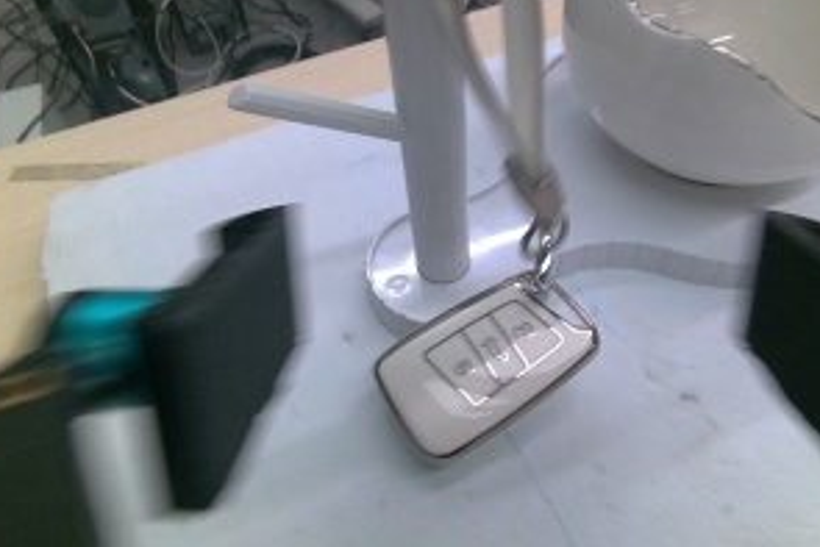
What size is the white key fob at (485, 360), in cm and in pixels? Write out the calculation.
Actual span ≈ 7.1 cm
Opposite edges: (398, 419), (574, 302)
Span in pixels = √((574 − 398)² + (419 − 302)²) = 211 px
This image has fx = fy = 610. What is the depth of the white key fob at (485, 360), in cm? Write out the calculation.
Depth = focal length × actual span ÷ span in pixels = 610 × 7.1 ÷ 211 = 20.5 cm
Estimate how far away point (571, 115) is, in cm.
28.8
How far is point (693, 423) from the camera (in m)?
0.199
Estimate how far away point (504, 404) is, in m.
0.181
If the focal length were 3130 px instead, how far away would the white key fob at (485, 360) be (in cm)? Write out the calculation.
Depth = focal length × actual span ÷ span in pixels = 3130 × 7.1 ÷ 211 = 105.3 cm
